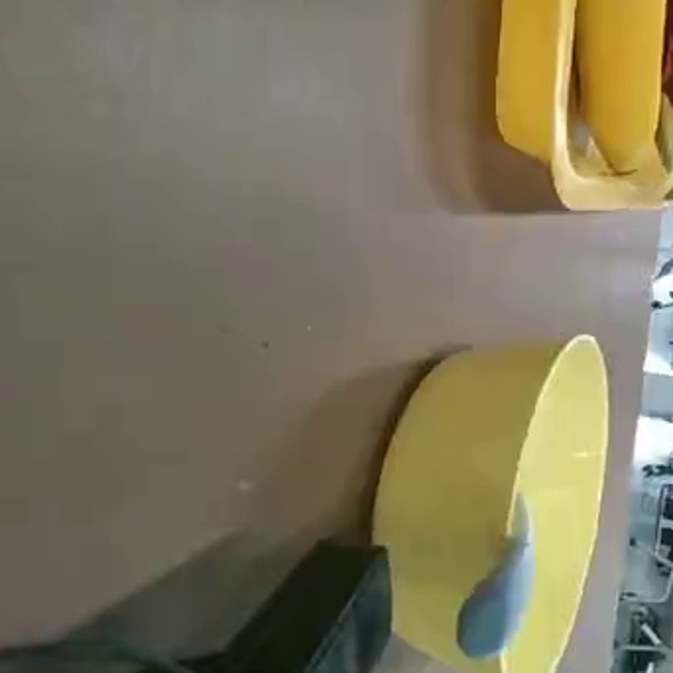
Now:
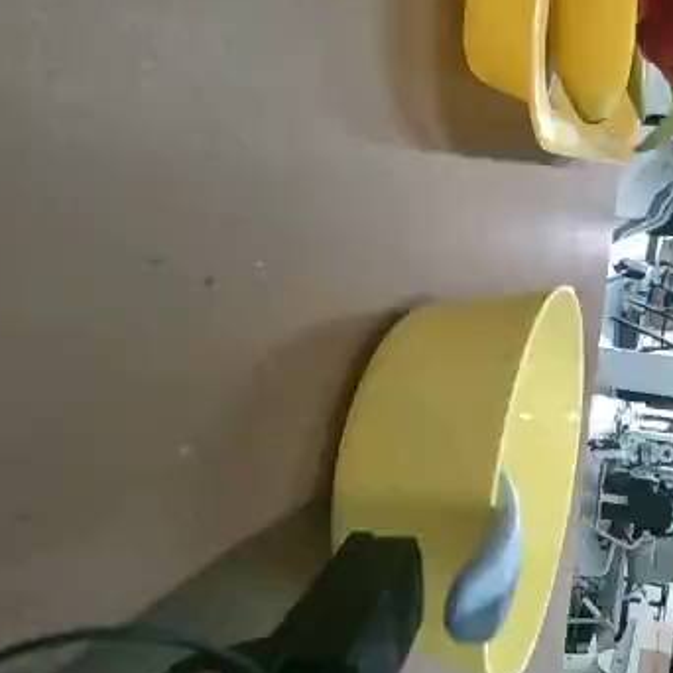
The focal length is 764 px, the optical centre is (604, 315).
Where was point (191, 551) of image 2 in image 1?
[247, 571]
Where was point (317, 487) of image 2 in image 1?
[359, 517]
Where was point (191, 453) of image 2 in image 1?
[248, 488]
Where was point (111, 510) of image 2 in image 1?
[182, 536]
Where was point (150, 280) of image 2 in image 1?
[216, 347]
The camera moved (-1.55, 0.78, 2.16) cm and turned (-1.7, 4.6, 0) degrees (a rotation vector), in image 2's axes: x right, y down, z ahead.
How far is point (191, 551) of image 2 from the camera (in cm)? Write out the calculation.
In image 1: (247, 571)
Lens distortion: small
Without the rotation = (247, 571) rotated by (1.7, -4.6, 0) degrees = (173, 556)
Shift in x = 173 - 191 = -18 px
Pixels from centre = 173 - 604 = -431 px
Depth = (focal length * move right - pixels from centre * move ahead) / shift = (764 * (-1.55) - (-431) * 2.16) / (-18) = (-1184.2 - (-930.96)) / (-18) = -253.24 / (-18) = 14.1 cm
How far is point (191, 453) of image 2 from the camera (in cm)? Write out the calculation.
In image 1: (248, 488)
Lens distortion: small
Without the rotation = (248, 488) rotated by (1.7, -4.6, 0) degrees = (173, 471)
Shift in x = 173 - 191 = -18 px
Pixels from centre = 173 - 604 = -431 px
Depth = (focal length * move right - pixels from centre * move ahead) / shift = (764 * (-1.55) - (-431) * 2.16) / (-18) = (-1184.2 - (-930.96)) / (-18) = -253.24 / (-18) = 14.1 cm
